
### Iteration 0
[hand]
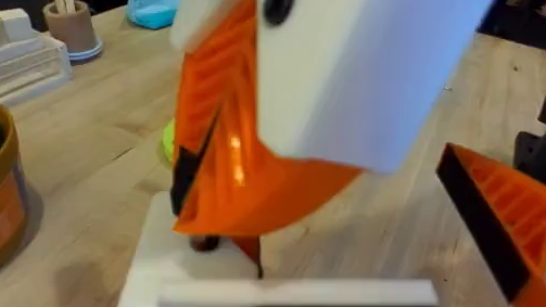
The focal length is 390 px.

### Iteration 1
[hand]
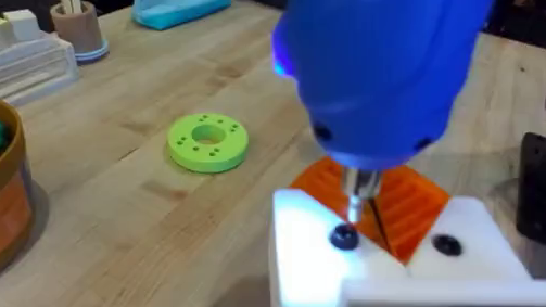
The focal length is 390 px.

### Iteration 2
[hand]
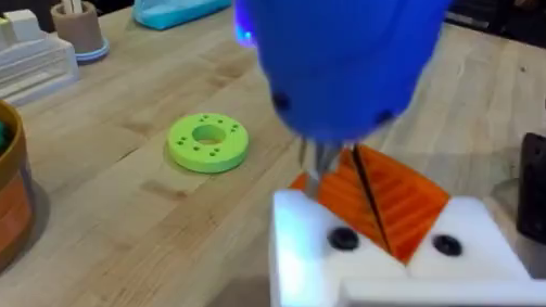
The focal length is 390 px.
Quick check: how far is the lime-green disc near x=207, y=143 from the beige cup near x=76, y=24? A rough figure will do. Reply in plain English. Roughly 27 centimeters in a straight line.
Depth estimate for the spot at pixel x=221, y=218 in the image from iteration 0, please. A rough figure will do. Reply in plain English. The depth is 12 centimeters.
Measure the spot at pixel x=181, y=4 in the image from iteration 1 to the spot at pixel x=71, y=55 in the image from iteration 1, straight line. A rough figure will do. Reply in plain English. Around 26 centimeters, point to point.
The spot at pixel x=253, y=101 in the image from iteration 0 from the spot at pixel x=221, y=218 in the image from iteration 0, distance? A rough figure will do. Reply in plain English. Around 4 centimeters.
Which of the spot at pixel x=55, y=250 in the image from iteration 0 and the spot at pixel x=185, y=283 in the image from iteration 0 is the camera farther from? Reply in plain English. The spot at pixel x=55, y=250 in the image from iteration 0, by depth.
